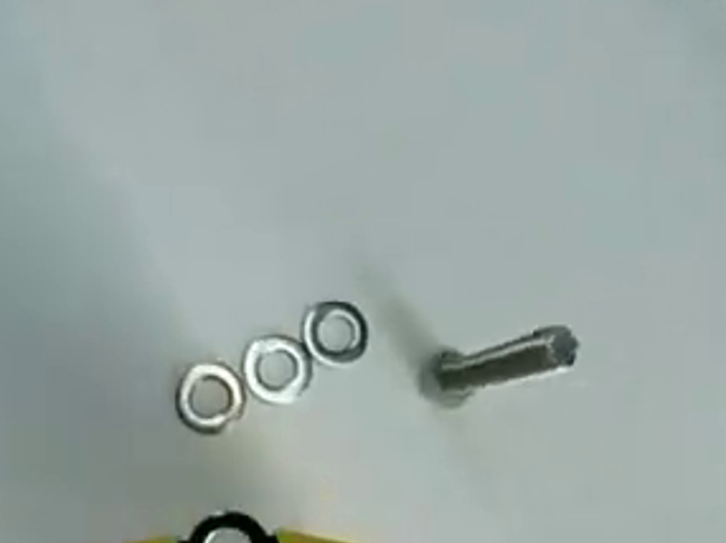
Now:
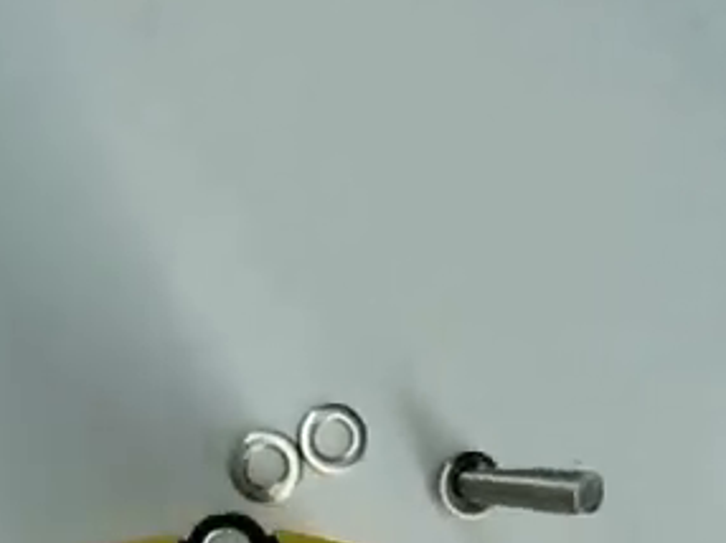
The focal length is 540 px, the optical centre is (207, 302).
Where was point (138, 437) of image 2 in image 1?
[151, 334]
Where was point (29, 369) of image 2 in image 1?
[48, 276]
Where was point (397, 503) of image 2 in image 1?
[394, 396]
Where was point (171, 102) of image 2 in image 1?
[175, 44]
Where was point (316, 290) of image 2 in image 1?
[310, 201]
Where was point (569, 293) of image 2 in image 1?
[546, 212]
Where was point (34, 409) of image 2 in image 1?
[53, 313]
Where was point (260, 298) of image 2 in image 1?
[260, 207]
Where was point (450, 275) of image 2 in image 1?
[433, 191]
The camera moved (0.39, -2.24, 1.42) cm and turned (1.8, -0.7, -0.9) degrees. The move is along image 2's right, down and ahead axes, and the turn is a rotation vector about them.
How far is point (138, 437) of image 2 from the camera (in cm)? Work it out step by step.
In image 1: (151, 334)
Lens distortion: small
Corrected for the turn = (151, 334) rotated by (-1.8, 0.7, 0.9) degrees = (157, 350)
Disparity in y = 350 - 437 = -87 px
Pixels from centre = 350 - 302 = 48 px
Depth = (focal length · move down - pixels from centre · move ahead) / disparity = (540 · (-2.24) - 48 · 1.42) / (-87) = (-1209.6 - 68.16) / (-87) = -1277.76 / (-87) = 14.7 cm
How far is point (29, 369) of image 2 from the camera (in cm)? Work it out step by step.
In image 1: (48, 276)
Lens distortion: too large to triangulate
Depth by eye ≈ 14.5 cm
